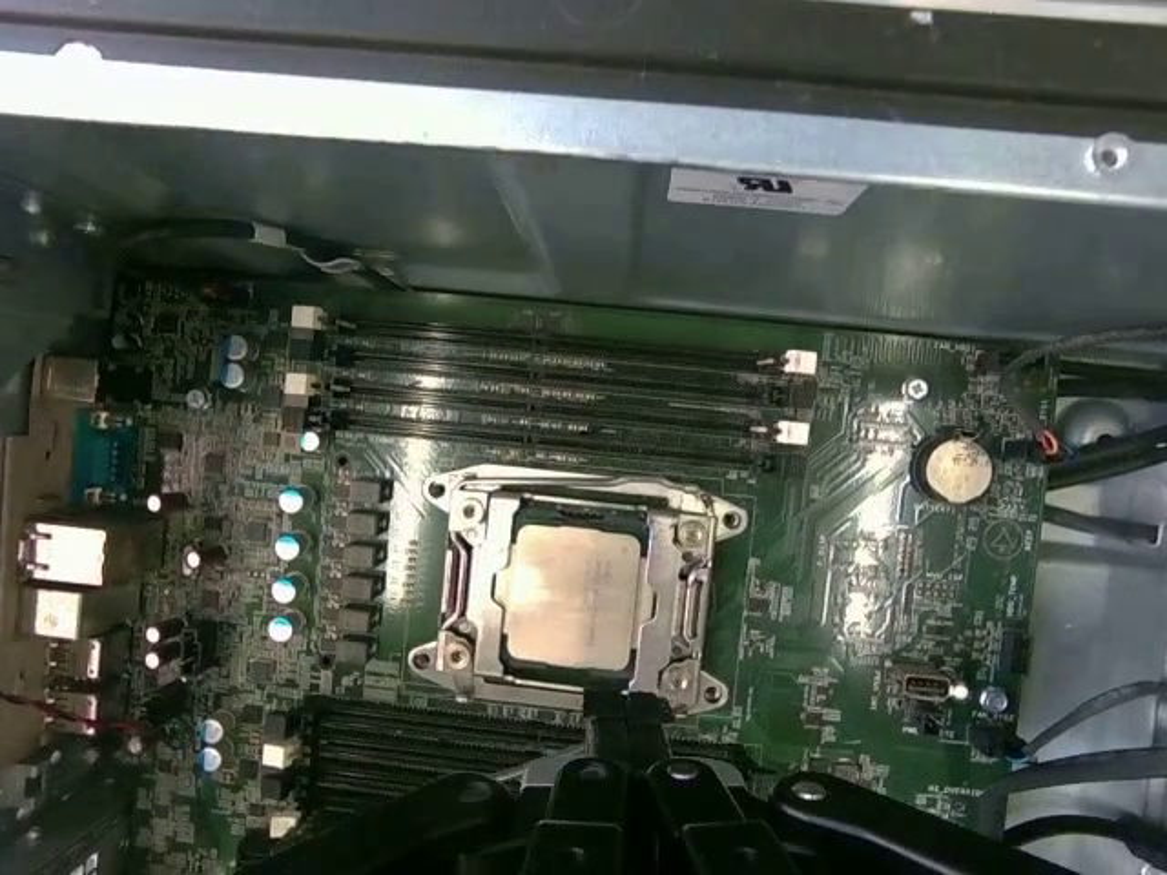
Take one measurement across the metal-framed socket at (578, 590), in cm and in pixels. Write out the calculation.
True span ≈ 8.4 cm
Endpoints: (443, 577), (706, 604)
Span in pixels = √((706 − 443)² + (604 − 577)²) = 264 px
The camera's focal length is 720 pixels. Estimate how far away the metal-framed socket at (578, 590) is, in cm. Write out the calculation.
Depth = focal length × true span / span in pixels = 720 × 8.4 / 264 = 22.9 cm
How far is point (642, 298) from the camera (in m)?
0.211
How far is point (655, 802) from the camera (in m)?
0.107
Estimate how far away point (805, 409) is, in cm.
21.7
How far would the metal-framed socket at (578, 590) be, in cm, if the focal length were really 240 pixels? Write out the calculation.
Depth = focal length × true span / span in pixels = 240 × 8.4 / 264 = 7.6 cm
